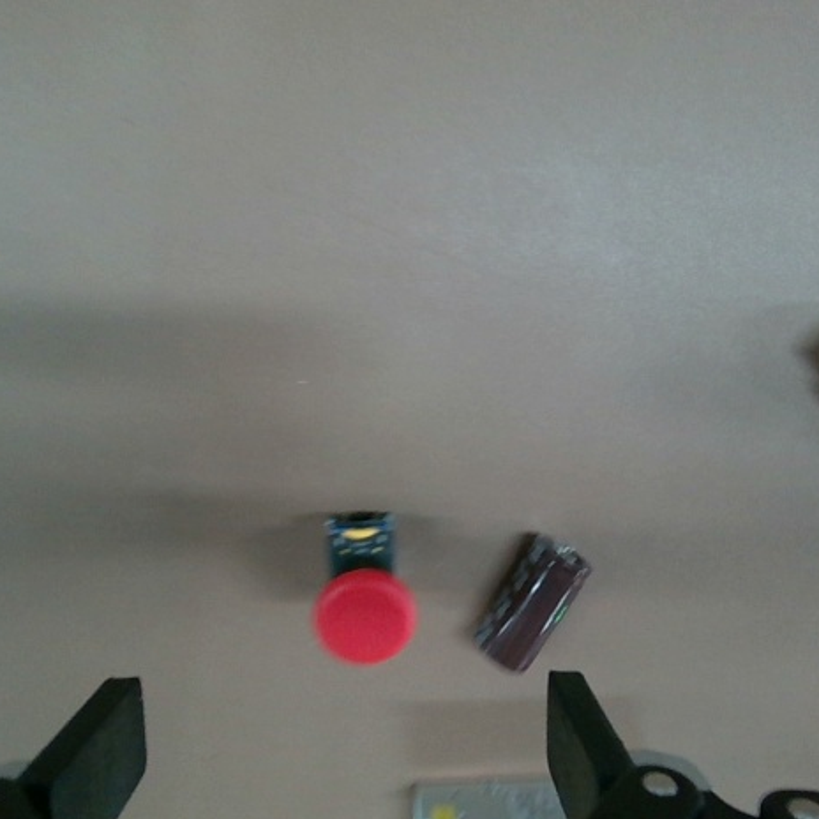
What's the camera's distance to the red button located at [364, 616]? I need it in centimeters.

~25.4 centimetres

